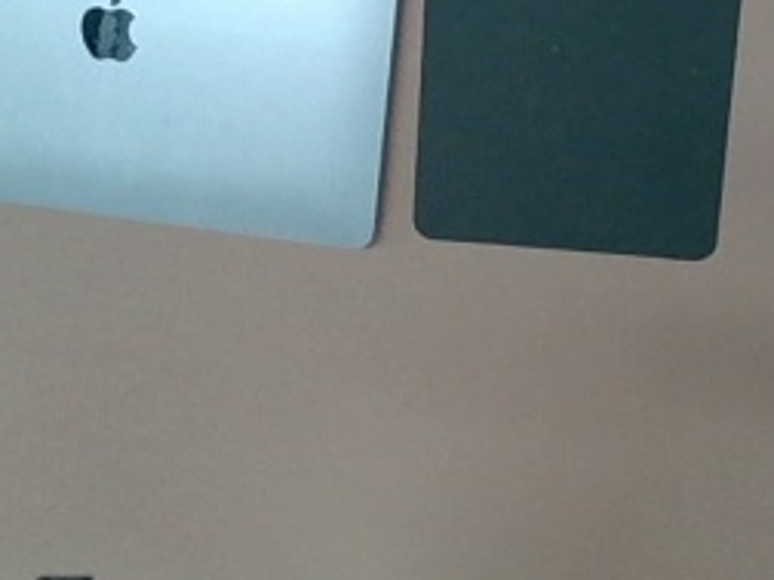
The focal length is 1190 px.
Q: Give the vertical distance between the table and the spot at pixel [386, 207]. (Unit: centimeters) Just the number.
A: 0.0
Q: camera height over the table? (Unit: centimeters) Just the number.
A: 63.0
